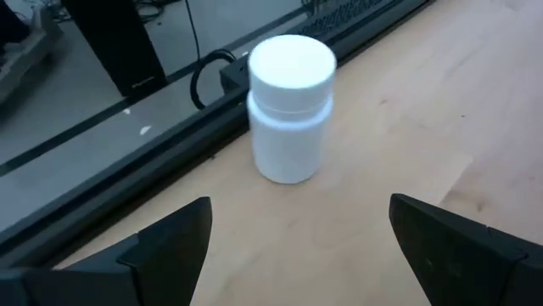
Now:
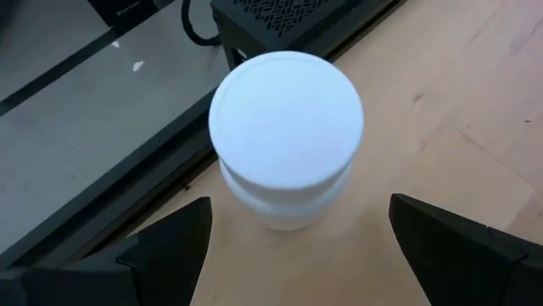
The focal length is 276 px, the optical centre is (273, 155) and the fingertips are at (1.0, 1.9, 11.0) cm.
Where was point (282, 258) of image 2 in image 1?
[281, 203]
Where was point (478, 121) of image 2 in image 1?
[428, 116]
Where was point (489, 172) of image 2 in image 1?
[438, 147]
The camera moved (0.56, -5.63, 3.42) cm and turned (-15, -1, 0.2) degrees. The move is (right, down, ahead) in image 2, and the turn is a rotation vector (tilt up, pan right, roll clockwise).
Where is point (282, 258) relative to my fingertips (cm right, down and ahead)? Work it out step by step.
Match in image 1: (281, 203)
Lens distortion: small
Corrected for the turn = (281, 203) rotated by (15, 1, -0.2) degrees = (286, 130)
Shift in y = 130 - 258 = -128 px
Pixels from centre = 130 - 155 = -25 px
Depth = (focal length * move down - pixels from centre * move ahead) / shift = (276 * (-5.63) - (-25) * 3.42) / (-128) = (-1553.88 - (-85.5)) / (-128) = -1468.38 / (-128) = 11.5 cm
Right of the camera = (x - centre x) * depth / focal length = (282 - 273) * 11.5 / 276 = 0.4 cm
Down from the camera = (y - centre y) * depth / focal length = (258 - 155) * 11.5 / 276 = 4.3 cm
From the fingertips = (right, down, depth) - fingertips = (0.4, 4.3, 11.5) - (1.0, 1.9, 11.0) = (-0.6, 2.4, 0.5) cm
Between the fingers? no
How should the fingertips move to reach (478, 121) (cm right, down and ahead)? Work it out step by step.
Match in image 1: (428, 116)
Lens distortion: small
Corrected for the turn = (428, 116) rotated by (15, 1, -0.2) degrees = (446, 36)
Shift in y = 36 - 121 = -85 px
Pixels from centre = 36 - 155 = -119 px
Depth = (focal length * move down - pixels from centre * move ahead) / shift = (276 * (-5.63) - (-119) * 3.42) / (-85) = (-1553.88 - (-406.98)) / (-85) = -1146.9 / (-85) = 13.5 cm
Right of the camera ≈ 10.2 cm
Down from the camera ≈ -1.7 cm
From the fingertips = (right, down, depth) - fingertips = (10.2, -1.7, 13.5) - (1.0, 1.9, 11.0) = (9.2, -3.6, 2.5) cm
Between the fingers? no
